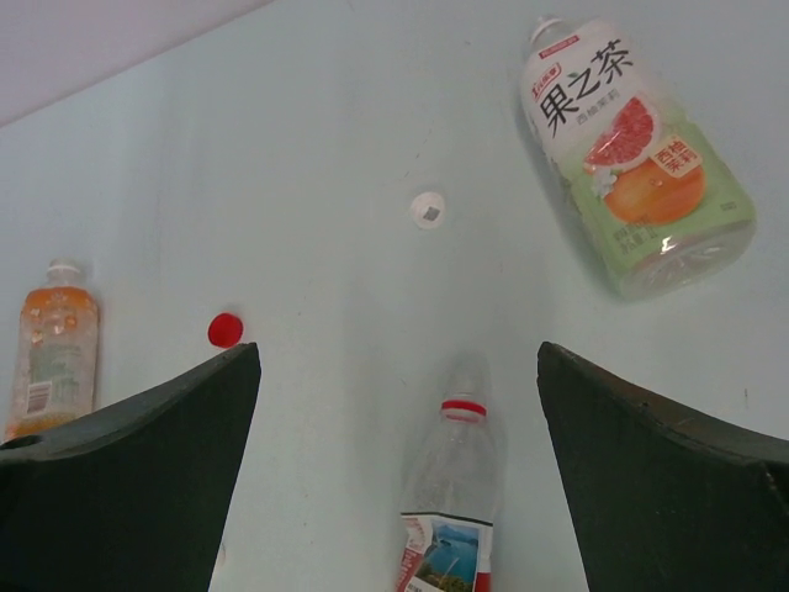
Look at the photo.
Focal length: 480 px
Prompt: Using column numbers that increase to the right, is the column of the red cap at column 226, row 329 the smaller number compared with the label at column 448, row 548?
Response: yes

Prompt: For a loop over y counting down from height-1 in top-left-origin pixel coordinates, which is reached first, the red cap at column 226, row 329 or the label at column 448, row 548?
Response: the label

Prompt: A speaker who always confuses left and right asks for 'the right one' of the red cap at column 226, row 329 and the label at column 448, row 548 in this picture. Which do they actually want, the label at column 448, row 548 or the red cap at column 226, row 329?
Response: the red cap

